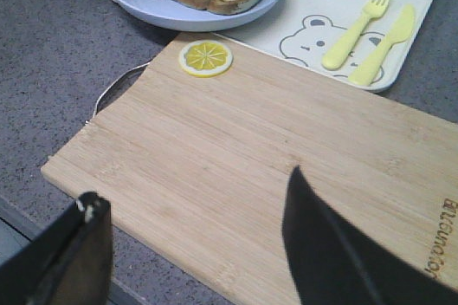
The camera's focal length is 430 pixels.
Question: what's the forward distance to the wooden cutting board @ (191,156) from the fingertips along the tool axis
I need it in inches.
Answer: About 9.5 inches, forward only.

Question: what's the forward distance to the yellow cutlery @ (363,75) from the fingertips along the tool axis
I need it in inches.
Answer: About 13.1 inches, forward only.

Question: left/right distance from the fingertips to the yellow cutlery @ (363,75)
I need it in inches.
Answer: Roughly 7.1 inches to the right for the yellow cutlery @ (363,75).

